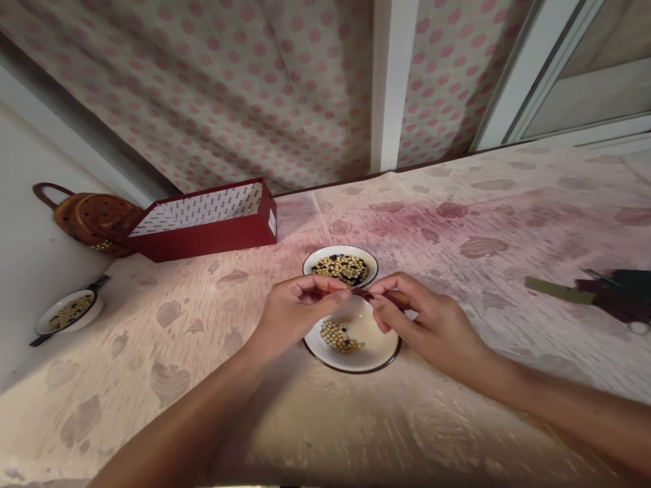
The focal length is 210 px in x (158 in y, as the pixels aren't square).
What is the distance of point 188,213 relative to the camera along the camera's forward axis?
1.820 ft

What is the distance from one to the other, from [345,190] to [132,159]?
77.2cm

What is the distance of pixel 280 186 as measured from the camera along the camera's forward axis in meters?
0.749

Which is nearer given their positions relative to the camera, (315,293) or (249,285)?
(315,293)

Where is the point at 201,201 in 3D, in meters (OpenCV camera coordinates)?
(-0.343, -0.157, 0.527)

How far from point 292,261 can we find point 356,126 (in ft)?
1.789

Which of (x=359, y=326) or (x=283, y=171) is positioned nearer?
(x=359, y=326)

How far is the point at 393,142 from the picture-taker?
1.936ft

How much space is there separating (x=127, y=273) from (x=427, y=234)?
2.231 ft

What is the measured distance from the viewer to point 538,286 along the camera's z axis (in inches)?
13.35

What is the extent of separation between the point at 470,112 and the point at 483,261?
1.968 feet

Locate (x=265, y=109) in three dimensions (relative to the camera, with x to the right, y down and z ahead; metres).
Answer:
(-0.158, -0.468, 0.522)

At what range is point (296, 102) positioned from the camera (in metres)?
0.529

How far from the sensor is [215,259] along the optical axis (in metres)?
0.442

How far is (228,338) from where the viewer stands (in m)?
0.305

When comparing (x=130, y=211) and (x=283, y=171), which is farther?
(x=283, y=171)

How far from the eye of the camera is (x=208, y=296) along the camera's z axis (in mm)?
365

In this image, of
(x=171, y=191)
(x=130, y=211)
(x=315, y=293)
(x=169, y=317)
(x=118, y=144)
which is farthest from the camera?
(x=171, y=191)

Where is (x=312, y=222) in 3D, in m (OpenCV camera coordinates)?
(-0.035, -0.066, 0.498)

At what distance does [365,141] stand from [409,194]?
29.5 centimetres

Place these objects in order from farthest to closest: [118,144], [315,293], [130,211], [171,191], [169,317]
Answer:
[171,191] > [118,144] > [130,211] > [169,317] > [315,293]

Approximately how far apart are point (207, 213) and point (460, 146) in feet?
2.724

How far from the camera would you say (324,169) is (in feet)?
2.493
